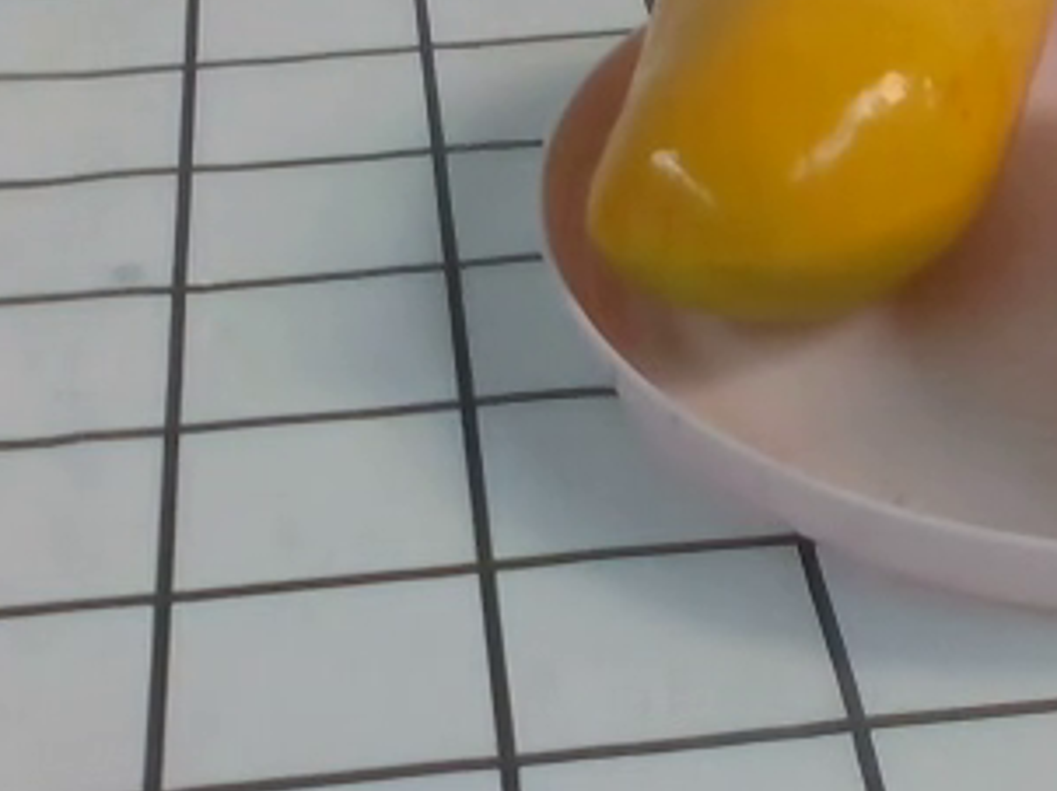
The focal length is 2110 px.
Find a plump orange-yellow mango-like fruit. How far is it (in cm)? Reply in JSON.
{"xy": [845, 29], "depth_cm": 32.1}
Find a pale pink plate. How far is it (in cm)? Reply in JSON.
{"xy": [992, 432], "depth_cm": 33.1}
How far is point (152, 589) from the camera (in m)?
0.317
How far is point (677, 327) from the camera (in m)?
0.350
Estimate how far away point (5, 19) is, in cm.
44.9
